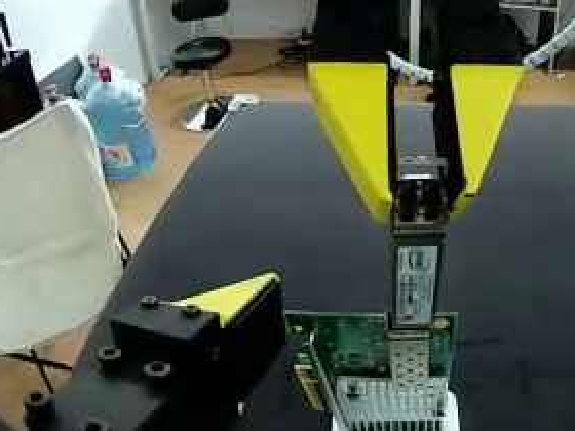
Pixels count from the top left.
The depth of the network port at pixel column 413, row 339 is 15.0 centimetres.
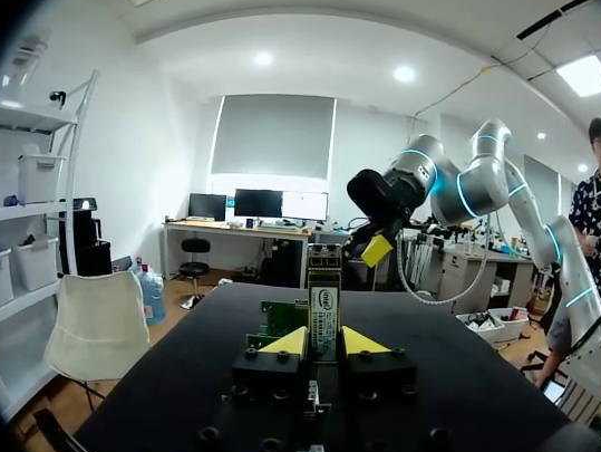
The depth of the point at column 503, row 263 is 169.7 centimetres.
